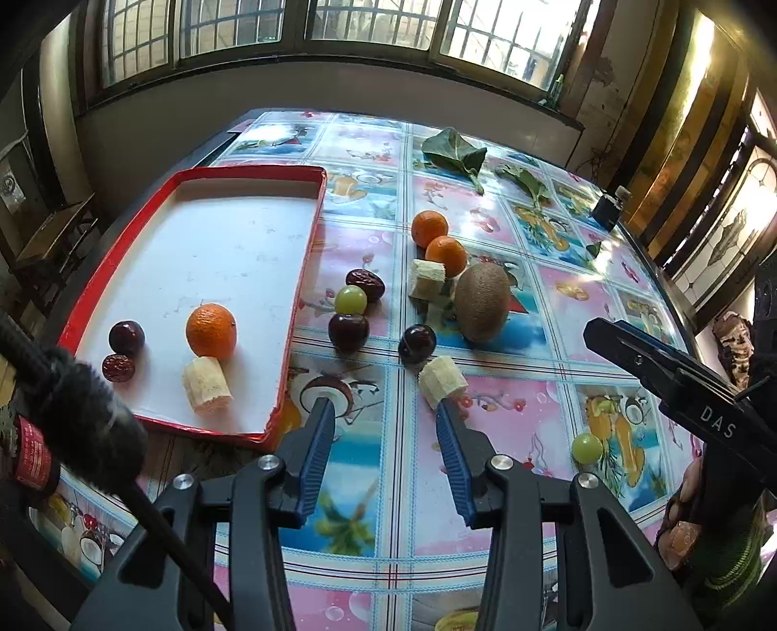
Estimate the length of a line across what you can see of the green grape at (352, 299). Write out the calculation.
Physical size ≈ 2.3 cm
Opposite edges: (334, 299), (367, 300)
Size in pixels = √((367 - 334)² + (300 - 299)²) = 33 px
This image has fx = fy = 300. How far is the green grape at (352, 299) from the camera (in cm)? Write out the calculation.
Distance = focal length × physical size / size in pixels = 300 × 2.3 / 33 = 20.9 cm
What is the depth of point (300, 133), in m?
0.408
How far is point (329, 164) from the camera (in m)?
0.359
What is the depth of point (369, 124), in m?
0.444
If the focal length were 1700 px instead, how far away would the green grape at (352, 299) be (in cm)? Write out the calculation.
Distance = focal length × physical size / size in pixels = 1700 × 2.3 / 33 = 118.5 cm
